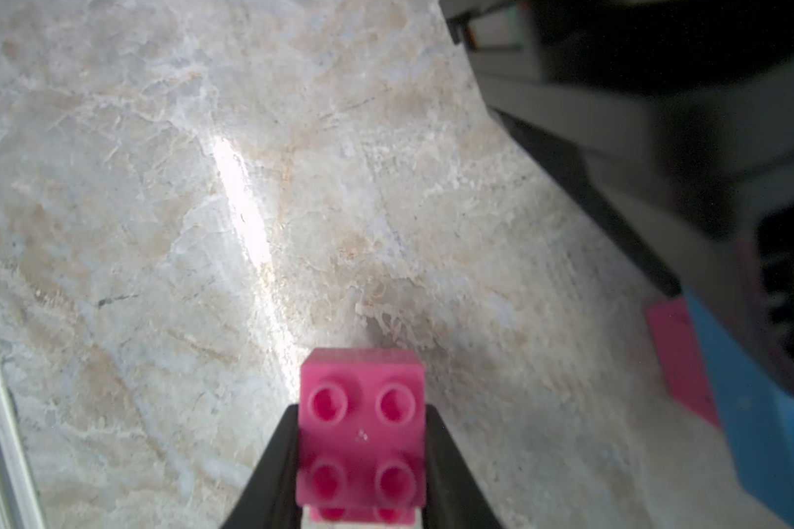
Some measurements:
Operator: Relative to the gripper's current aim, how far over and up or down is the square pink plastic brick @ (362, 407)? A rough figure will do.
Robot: Left 3mm; up 12mm
